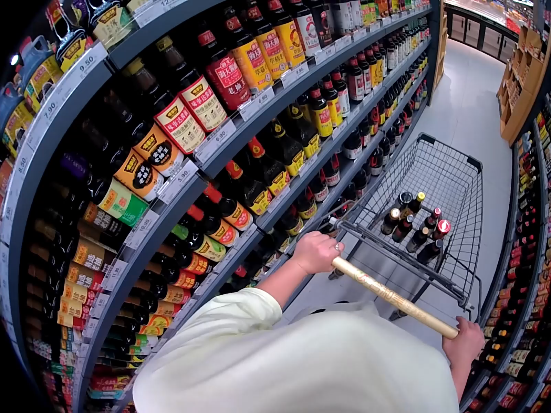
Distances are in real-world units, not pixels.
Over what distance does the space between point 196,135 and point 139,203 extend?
18.2cm

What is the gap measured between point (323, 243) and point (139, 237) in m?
0.40

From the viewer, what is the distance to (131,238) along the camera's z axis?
14.28 inches

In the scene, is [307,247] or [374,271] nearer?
[307,247]

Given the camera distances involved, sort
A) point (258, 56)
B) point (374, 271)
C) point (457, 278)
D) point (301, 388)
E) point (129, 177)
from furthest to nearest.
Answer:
point (374, 271) > point (457, 278) > point (258, 56) > point (129, 177) > point (301, 388)

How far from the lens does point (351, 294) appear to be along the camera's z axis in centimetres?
122.5

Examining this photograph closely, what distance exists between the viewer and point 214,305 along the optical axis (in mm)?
306

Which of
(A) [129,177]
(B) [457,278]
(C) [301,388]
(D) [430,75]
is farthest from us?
(D) [430,75]

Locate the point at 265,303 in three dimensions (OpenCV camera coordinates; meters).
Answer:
(-0.023, 0.180, 0.365)

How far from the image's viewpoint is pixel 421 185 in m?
0.94

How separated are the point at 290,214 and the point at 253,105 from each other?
541 mm

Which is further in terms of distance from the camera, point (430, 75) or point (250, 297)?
point (430, 75)

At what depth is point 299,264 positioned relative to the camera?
0.45 m

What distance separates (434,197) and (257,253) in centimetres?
94.0

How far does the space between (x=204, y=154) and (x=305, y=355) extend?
0.39 metres

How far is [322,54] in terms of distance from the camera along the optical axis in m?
0.47

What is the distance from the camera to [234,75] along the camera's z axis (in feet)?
1.20

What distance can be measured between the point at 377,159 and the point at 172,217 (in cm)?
130.5

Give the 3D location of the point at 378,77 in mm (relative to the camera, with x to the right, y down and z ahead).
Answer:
(475, -624, 781)

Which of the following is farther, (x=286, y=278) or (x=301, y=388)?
(x=286, y=278)

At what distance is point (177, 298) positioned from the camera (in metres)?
0.58

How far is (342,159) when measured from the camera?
1.09 meters

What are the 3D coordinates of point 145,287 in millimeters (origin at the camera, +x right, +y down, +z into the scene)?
(-389, 233, 498)
